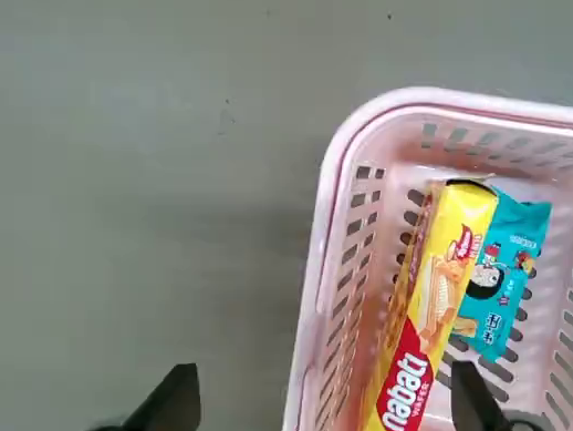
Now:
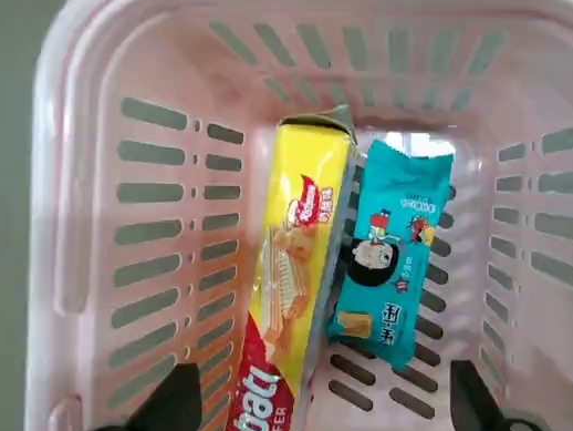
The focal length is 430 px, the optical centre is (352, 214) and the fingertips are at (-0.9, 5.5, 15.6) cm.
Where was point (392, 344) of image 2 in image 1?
[490, 343]
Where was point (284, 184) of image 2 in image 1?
[447, 228]
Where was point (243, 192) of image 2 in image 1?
[379, 215]
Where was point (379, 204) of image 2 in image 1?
[493, 238]
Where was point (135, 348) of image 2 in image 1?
[334, 333]
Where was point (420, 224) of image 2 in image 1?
[523, 256]
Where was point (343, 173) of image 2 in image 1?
[489, 224]
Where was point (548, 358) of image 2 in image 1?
out of view
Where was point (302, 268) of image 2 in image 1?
[454, 289]
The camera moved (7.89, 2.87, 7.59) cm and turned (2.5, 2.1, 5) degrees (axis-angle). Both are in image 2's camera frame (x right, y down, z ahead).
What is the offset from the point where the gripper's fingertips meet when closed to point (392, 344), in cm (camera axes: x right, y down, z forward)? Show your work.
Same point in image 1: (490, 343)
Lens distortion: small
Without the rotation = (490, 343) rotated by (-2.5, -2.1, -5) degrees = (486, 350)
Parallax in x = 486 - 392 = 94 px
Pixels from centre = 486 - 352 = 134 px
Depth = (focal length × move right - pixels from centre × move ahead) / parallax = (430 × 7.89 - 134 × 7.59) / 94 = (3392.7 - 1017.06) / 94 = 2375.64 / 94 = 25.3 cm
Right of the camera = (x - centre x) × depth / focal length = (392 - 352) × 25.3 / 430 = 2.4 cm
Down from the camera = (y - centre y) × depth / focal length = (344 - 214) × 25.3 / 430 = 7.6 cm
From the fingertips = (right, down, depth) - fingertips = (2.4, 7.6, 25.3) - (-0.9, 5.5, 15.6) = (3.3, 2.1, 9.7) cm
Would closing now pinch that exact spot? no
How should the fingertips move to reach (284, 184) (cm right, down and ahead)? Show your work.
Same point in image 1: (447, 228)
Lens distortion: small
Without the rotation = (447, 228) rotated by (-2.5, -2.1, -5) degrees = (432, 239)
Parallax in x = 432 - 284 = 148 px
Pixels from centre = 432 - 352 = 80 px
Depth = (focal length × move right - pixels from centre × move ahead) / parallax = (430 × 7.89 - 80 × 7.59) / 148 = (3392.7 - 607.2) / 148 = 2785.5 / 148 = 18.8 cm
Right of the camera = (x - centre x) × depth / focal length = (284 - 352) × 18.8 / 430 = -3.0 cm
Down from the camera = (y - centre y) × depth / focal length = (184 - 214) × 18.8 / 430 = -1.3 cm
From the fingertips = (right, down, depth) - fingertips = (-3.0, -1.3, 18.8) - (-0.9, 5.5, 15.6) = (-2.1, -6.8, 3.2) cm
Would closing now pinch that exact spot? no
